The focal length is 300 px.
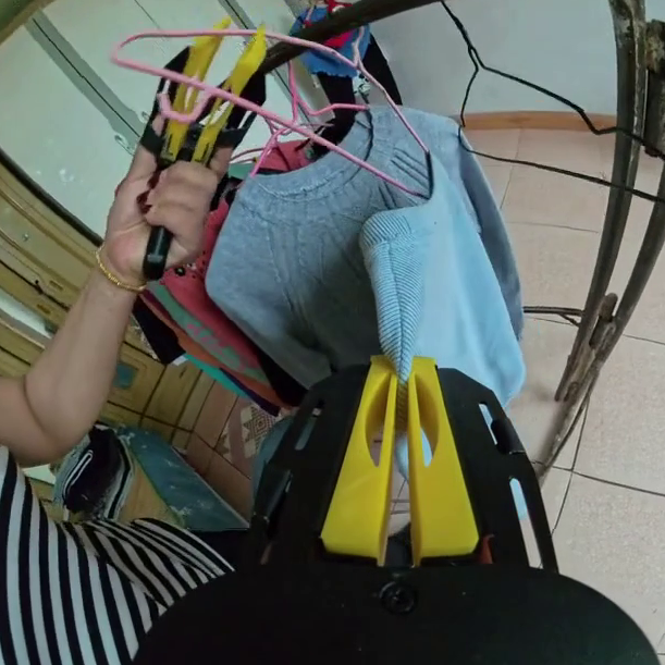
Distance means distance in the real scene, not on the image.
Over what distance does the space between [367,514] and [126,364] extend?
1.645 meters

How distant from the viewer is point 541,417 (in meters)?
0.745

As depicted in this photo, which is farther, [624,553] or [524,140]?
[524,140]

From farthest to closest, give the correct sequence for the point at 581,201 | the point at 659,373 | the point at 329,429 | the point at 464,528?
the point at 581,201, the point at 659,373, the point at 329,429, the point at 464,528

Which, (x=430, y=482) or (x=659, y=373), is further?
(x=659, y=373)

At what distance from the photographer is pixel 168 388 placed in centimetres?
149.8

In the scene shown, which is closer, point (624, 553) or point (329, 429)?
point (329, 429)

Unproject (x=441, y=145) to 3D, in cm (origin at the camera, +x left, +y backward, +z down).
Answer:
(-13.9, -37.3, -26.9)

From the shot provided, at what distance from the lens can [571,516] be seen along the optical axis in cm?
55.8

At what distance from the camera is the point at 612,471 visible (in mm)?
544

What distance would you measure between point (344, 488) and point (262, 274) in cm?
34.3

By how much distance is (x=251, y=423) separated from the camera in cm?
139.5

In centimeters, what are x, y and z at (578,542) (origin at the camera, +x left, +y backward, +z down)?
(-63.5, -50.9, 56.4)

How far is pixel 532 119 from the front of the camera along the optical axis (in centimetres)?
132.3

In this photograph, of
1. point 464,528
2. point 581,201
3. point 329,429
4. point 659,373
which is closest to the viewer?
point 464,528

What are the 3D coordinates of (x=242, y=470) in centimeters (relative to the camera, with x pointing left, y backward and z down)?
(43.5, -130.0, 61.0)

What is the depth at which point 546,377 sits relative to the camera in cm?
78.6

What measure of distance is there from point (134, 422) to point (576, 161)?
2.594 meters

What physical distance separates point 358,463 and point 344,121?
0.430m

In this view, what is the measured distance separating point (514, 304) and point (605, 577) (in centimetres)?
79.5

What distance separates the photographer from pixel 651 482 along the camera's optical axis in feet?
1.488

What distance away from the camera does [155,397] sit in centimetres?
145.6

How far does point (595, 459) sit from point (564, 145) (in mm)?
1622
